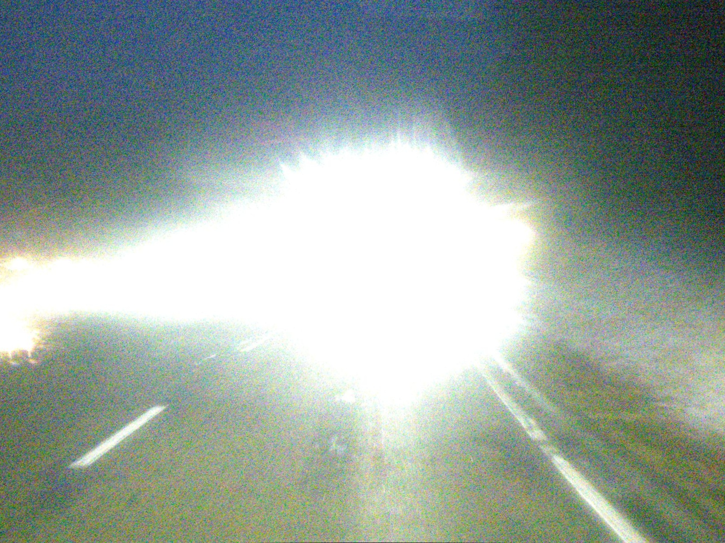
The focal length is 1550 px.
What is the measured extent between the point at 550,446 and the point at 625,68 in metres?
28.5

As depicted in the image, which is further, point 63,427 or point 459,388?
point 459,388

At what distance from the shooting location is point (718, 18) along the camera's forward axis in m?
27.5

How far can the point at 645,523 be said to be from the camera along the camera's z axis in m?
8.58

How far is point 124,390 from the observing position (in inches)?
658

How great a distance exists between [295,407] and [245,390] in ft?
6.02

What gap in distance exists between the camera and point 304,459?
436 inches

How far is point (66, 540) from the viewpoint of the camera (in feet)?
26.0

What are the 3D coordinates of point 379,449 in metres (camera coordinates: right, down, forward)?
(0.13, 1.35, 11.88)

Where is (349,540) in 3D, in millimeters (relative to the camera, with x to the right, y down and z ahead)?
(-68, 1387, 8065)

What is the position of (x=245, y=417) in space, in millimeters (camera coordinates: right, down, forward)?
(-1046, 1301, 13865)

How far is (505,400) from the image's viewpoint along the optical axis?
1607 cm

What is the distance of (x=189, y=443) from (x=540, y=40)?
33.9m

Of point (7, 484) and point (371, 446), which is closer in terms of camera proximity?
point (7, 484)

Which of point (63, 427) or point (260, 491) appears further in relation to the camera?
point (63, 427)

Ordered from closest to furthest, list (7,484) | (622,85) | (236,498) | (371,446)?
(236,498)
(7,484)
(371,446)
(622,85)

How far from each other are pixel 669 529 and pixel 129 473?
384 cm

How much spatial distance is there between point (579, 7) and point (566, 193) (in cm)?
1134

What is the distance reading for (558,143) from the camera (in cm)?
6173

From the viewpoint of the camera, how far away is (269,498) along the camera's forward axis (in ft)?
30.7

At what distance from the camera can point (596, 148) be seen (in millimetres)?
61628

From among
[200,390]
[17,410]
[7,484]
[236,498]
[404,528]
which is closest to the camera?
[404,528]

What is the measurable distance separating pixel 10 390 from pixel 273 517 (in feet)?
25.8
